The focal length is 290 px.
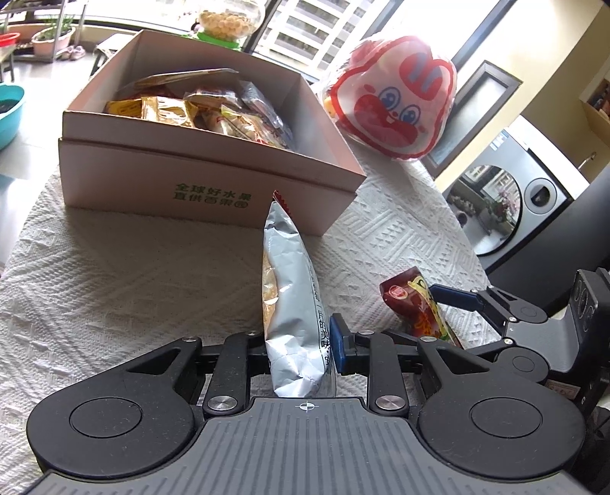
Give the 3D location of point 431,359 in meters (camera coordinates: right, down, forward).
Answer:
(0.039, 0.034, 0.078)

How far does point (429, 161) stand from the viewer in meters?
1.814

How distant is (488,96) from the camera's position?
136.7cm

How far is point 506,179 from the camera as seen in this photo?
45.64 inches

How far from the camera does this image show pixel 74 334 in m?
0.099

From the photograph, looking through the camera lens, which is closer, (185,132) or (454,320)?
(185,132)

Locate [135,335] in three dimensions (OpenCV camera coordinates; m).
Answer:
(-0.084, 0.041, 0.119)

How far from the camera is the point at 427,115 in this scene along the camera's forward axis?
392mm

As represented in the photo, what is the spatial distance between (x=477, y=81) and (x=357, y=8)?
3.160 feet

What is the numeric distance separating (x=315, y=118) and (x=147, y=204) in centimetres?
17.6

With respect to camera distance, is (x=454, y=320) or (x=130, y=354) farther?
(x=454, y=320)

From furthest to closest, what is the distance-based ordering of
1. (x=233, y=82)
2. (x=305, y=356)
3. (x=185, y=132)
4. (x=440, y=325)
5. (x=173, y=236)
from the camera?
1. (x=233, y=82)
2. (x=440, y=325)
3. (x=173, y=236)
4. (x=185, y=132)
5. (x=305, y=356)

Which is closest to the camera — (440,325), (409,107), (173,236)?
(173,236)

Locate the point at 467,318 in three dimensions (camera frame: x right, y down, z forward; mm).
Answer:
(186, 77, 285)

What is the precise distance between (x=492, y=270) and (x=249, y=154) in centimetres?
140.6

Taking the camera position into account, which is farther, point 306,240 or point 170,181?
point 306,240

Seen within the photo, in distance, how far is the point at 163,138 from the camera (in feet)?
0.405

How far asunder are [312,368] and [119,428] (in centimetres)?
6.8

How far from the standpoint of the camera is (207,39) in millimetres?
267

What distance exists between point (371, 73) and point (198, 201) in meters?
0.329

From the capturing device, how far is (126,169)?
0.422 feet

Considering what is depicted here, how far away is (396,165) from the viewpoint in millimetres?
451

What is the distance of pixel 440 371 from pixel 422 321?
14.4 centimetres
